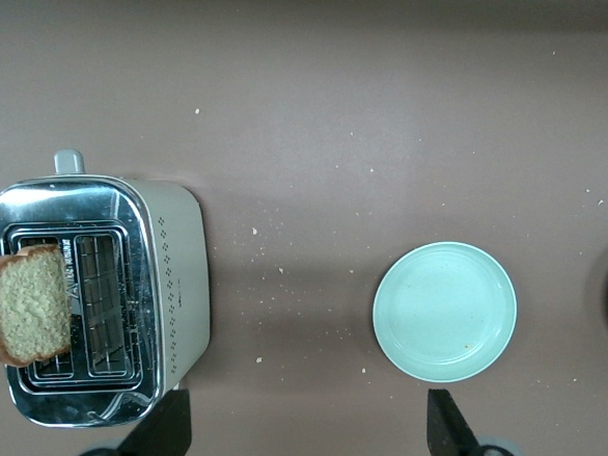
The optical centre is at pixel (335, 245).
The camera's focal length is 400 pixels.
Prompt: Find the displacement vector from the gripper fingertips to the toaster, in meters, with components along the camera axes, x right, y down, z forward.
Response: (-0.182, -0.069, 0.210)

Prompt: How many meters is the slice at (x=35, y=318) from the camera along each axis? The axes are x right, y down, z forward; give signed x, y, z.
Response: (-0.276, 0.067, 0.367)

